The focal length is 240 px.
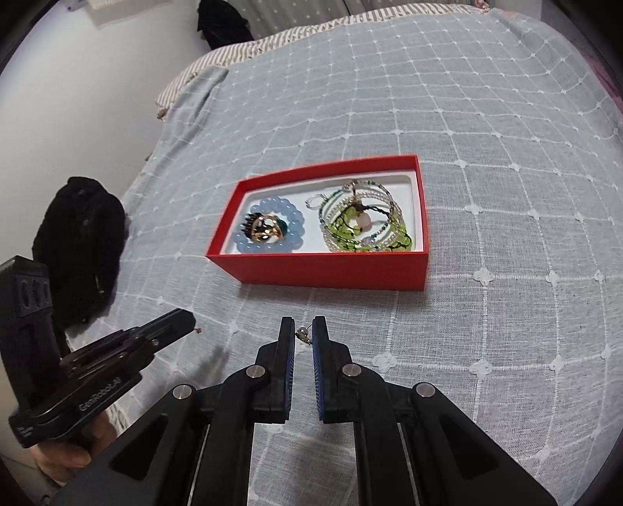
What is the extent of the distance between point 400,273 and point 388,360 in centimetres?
6.2

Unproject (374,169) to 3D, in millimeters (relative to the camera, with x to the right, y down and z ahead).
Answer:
(59, -80, 186)

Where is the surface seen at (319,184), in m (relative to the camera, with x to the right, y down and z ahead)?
(0.013, -0.072, 0.209)

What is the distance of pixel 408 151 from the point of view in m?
0.246

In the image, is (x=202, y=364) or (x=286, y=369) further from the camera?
(x=202, y=364)

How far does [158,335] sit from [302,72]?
2.443ft

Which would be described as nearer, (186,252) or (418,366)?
(418,366)

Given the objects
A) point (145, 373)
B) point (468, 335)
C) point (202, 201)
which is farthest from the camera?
point (202, 201)

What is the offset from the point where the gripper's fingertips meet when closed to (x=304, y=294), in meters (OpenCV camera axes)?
(-0.002, -0.009, 0.079)

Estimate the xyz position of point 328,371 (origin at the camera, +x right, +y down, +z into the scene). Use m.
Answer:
(0.008, 0.037, 0.076)

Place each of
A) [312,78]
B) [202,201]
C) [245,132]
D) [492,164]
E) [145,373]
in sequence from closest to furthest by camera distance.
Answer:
[492,164], [145,373], [202,201], [245,132], [312,78]

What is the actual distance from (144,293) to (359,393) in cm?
36.6

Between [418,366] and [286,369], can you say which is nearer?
[286,369]

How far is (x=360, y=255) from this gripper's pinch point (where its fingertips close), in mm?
55

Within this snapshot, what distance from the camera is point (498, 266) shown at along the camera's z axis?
14.6cm

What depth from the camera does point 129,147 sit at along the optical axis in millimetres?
1231

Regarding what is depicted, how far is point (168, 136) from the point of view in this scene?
27.69 inches

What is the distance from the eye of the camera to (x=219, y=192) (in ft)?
1.180

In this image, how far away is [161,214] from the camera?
0.426m

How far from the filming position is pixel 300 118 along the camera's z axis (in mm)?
393

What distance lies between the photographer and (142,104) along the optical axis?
1182mm

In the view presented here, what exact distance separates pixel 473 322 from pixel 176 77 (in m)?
1.296

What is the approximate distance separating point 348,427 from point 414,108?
42.0 cm

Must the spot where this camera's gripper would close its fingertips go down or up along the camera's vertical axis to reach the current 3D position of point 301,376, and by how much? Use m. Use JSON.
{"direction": "down", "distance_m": 0.050}

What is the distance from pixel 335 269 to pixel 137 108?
6.510 ft

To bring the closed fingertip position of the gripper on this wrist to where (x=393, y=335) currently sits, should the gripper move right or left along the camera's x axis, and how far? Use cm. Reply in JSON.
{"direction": "right", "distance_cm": 6.3}

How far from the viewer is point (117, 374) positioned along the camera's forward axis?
10.1 centimetres
